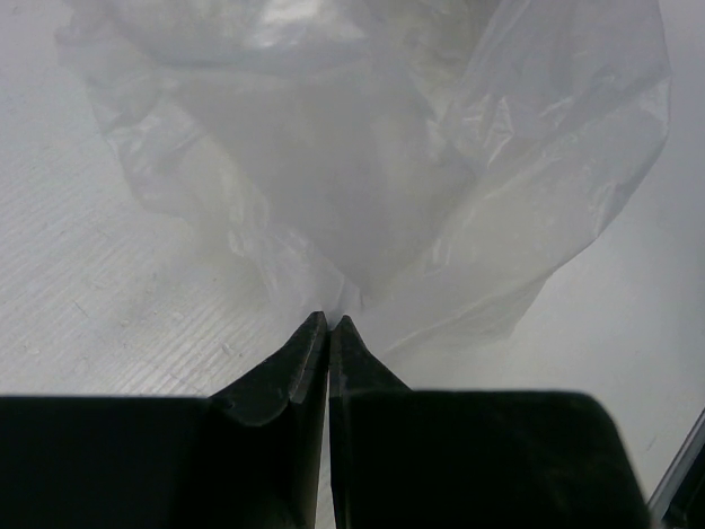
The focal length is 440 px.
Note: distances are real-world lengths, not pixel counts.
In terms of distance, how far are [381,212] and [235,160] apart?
0.087m

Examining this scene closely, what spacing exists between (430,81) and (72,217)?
0.729 ft

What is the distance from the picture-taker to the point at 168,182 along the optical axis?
23.3cm

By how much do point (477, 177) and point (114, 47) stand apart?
223mm

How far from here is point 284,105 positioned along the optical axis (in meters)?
0.258

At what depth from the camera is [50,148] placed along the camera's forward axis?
0.226 metres

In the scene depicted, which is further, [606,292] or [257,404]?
[606,292]

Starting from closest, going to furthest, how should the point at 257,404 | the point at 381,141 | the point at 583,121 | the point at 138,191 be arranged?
the point at 257,404
the point at 138,191
the point at 381,141
the point at 583,121

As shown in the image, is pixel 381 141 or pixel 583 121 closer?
pixel 381 141

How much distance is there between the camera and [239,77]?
0.256m

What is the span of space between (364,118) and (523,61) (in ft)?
0.420

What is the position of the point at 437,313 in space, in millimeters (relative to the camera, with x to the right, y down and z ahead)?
(46, 27, 241)

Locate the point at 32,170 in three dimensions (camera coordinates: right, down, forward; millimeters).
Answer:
(-164, -48, 221)

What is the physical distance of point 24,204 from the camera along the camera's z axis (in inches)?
8.51

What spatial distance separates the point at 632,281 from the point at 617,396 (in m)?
0.074

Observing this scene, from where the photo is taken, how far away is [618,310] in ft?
0.886

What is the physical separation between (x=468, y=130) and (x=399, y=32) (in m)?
0.079

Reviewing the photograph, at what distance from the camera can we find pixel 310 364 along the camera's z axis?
0.097 metres

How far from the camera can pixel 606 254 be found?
28.0 cm

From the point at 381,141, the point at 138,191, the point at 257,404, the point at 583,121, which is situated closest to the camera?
the point at 257,404

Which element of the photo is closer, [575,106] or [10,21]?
[10,21]

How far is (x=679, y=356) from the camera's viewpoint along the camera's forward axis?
27.0 centimetres

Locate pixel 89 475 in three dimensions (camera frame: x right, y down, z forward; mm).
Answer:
(-18, 15, 30)
